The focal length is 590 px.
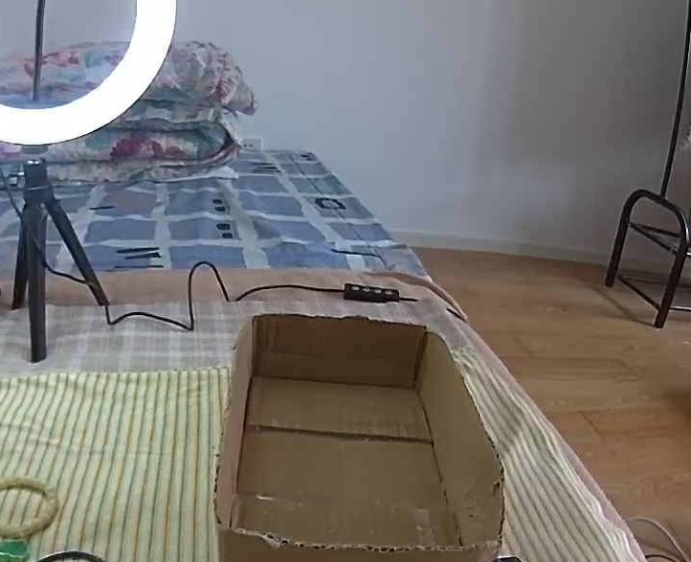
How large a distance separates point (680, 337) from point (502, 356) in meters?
0.772

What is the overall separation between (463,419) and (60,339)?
40.6 centimetres

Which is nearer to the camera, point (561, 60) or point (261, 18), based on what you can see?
point (261, 18)

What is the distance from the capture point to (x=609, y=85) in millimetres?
1948

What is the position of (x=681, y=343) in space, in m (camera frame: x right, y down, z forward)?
(1.070, 0.139, 1.639)

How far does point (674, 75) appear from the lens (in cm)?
197.2

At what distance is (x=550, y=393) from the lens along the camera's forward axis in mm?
1249

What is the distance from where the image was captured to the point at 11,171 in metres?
1.154

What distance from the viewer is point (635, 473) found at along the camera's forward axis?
1.012 meters

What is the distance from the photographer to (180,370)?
0.522 m

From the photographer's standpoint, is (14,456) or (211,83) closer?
(14,456)

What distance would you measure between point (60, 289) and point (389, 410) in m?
0.432

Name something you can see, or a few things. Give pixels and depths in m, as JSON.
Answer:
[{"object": "empty open cardboard box", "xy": [360, 460], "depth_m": 0.433}]

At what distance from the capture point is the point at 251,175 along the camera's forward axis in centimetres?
142.2

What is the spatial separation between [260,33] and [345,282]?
3.884 feet

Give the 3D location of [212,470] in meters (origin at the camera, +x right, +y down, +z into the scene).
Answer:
(-0.095, 0.137, 0.405)

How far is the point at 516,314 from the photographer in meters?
1.621

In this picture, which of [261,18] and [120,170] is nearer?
[120,170]
